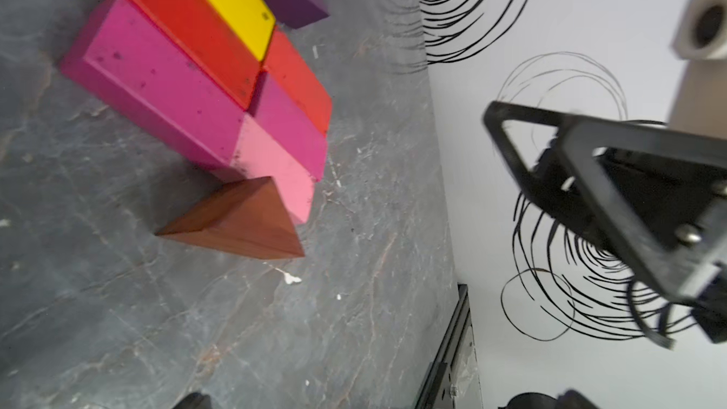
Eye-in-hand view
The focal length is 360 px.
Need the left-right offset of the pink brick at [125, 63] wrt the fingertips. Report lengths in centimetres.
Left 8.4 cm.
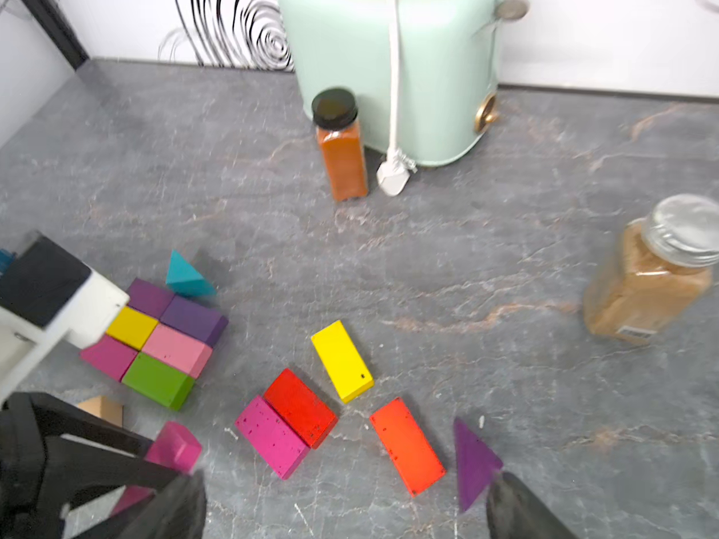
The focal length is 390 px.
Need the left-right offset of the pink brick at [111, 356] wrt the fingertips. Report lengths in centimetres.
Left 22.7 cm.
